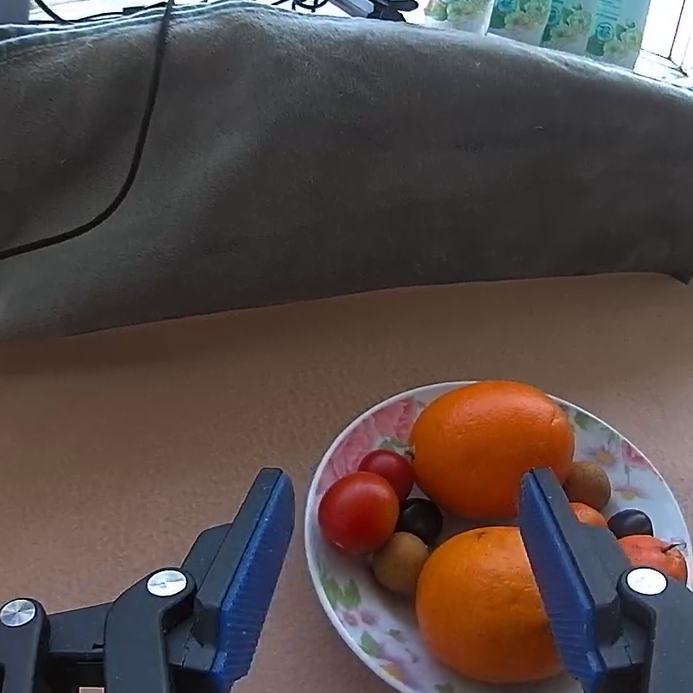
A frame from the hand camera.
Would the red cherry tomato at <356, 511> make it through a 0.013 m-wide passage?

no

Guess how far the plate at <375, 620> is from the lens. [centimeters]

approximately 18.3 cm

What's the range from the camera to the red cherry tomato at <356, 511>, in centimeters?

approximately 19.2 cm

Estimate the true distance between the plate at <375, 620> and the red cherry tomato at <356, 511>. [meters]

approximately 0.044 m

